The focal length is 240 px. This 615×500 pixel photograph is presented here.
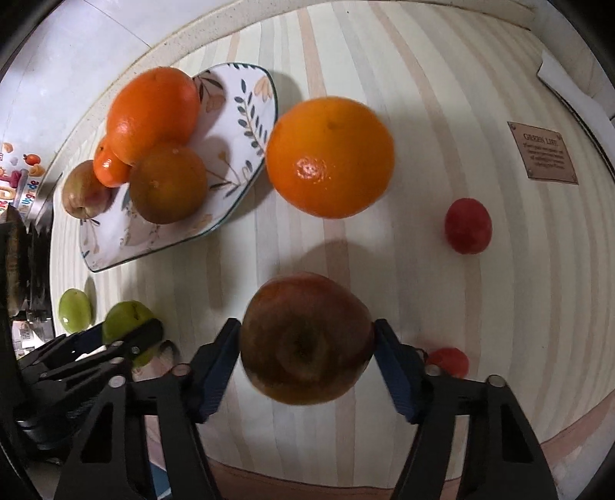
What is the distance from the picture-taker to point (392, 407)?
0.125 metres

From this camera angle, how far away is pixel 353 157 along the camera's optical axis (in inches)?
3.73

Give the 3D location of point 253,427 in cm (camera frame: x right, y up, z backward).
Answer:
(-4.1, -12.9, -15.0)

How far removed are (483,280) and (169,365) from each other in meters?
0.251

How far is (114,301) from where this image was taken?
0.203 meters

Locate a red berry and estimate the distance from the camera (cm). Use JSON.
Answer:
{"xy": [468, 226], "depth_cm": 10.3}

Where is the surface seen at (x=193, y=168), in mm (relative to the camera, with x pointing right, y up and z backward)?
(-70, 58, -129)

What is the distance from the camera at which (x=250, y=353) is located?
9.3 cm

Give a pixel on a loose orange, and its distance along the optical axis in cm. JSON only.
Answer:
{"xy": [329, 157], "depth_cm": 9.4}

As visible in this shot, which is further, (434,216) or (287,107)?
(287,107)

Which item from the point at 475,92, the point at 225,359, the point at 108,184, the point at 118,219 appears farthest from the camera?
the point at 118,219

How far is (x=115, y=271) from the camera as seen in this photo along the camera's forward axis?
20.3 centimetres

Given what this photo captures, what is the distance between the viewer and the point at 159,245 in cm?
14.5

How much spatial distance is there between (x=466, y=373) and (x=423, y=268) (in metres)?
0.067

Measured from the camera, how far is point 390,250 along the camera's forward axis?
0.433 ft

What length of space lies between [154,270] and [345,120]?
7.51 inches

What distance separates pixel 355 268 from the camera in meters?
0.137

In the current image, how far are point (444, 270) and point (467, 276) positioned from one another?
0.016m

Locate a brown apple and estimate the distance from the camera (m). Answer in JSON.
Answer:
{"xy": [306, 339], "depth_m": 0.088}

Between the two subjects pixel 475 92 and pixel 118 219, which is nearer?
pixel 475 92
